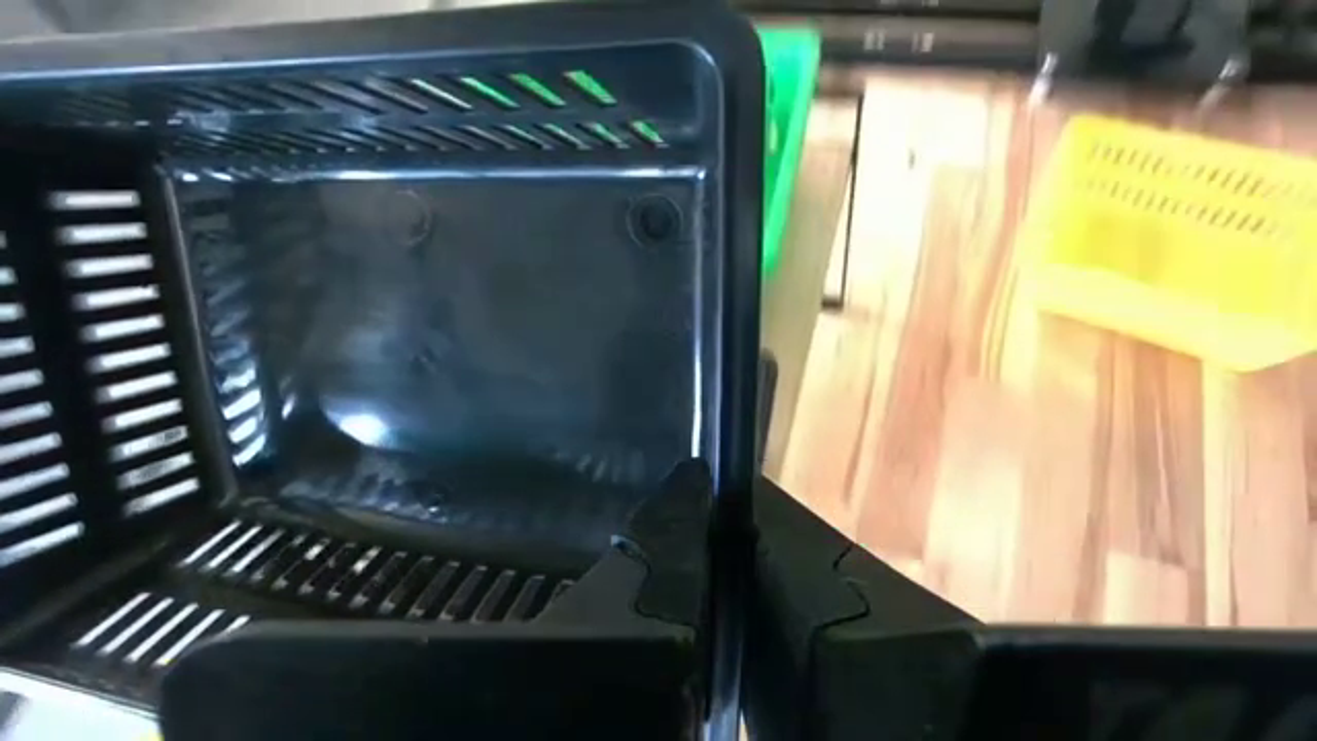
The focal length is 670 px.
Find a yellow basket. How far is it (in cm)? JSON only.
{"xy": [1167, 245], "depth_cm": 41.8}
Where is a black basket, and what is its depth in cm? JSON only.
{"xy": [381, 250], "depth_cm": 18.1}
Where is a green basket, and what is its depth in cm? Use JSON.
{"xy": [797, 54], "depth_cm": 30.2}
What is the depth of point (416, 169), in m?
0.170
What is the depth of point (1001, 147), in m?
0.481
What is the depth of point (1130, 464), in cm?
36.8
